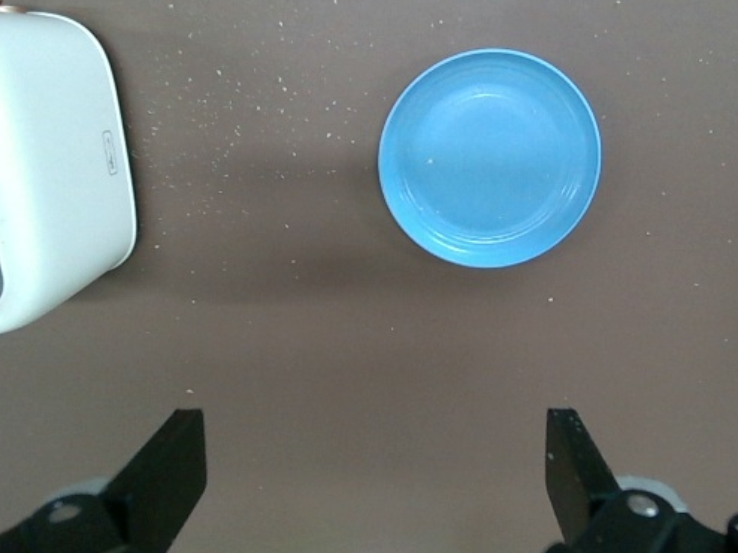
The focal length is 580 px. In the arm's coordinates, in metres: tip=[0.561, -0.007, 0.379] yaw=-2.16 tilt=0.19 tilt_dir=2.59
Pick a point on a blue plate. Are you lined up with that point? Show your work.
Blue plate: pixel (490, 157)
Where the gripper would land: (399, 156)
Offset right in the image ≈ 0.083 m
Offset up in the image ≈ -0.004 m
Image right, in the arm's axes = (cos(yaw), sin(yaw)) = (cos(-2.16), sin(-2.16)) = (-0.556, -0.831)
Image up, in the arm's axes = (-sin(yaw), cos(yaw)) = (0.831, -0.556)
Move = offset right × image right + offset up × image up = 0.083 × (-0.556, -0.831) + (-0.004) × (0.831, -0.556) = (-0.049, -0.067) m
New position = tip + move = (0.561, -0.007) + (-0.049, -0.067) = (0.512, -0.074) m
Length of the move = √((-0.049)² + (-0.067)²) = 0.083 m
Lined up (within 0.02 m)? 0.083 ≥ 0.02, so no
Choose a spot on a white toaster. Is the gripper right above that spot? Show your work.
White toaster: pixel (36, 166)
Where the gripper would land: (399, 156)
Offset right in the image ≈ -0.244 m
Offset up in the image ≈ 0.025 m
Image right, in the arm's axes = (cos(yaw), sin(yaw)) = (cos(-2.16), sin(-2.16)) = (-0.556, -0.831)
Image up, in the arm's axes = (-sin(yaw), cos(yaw)) = (0.831, -0.556)
Move = offset right × image right + offset up × image up = -0.244 × (-0.556, -0.831) + 0.025 × (0.831, -0.556) = (0.156, 0.189) m
New position = tip + move = (0.561, -0.007) + (0.156, 0.189) = (0.717, 0.182) m
Length of the move = √(0.156² + 0.189²) = 0.245 m
Lined up (within 0.02 m)? 0.245 ≥ 0.02, so no
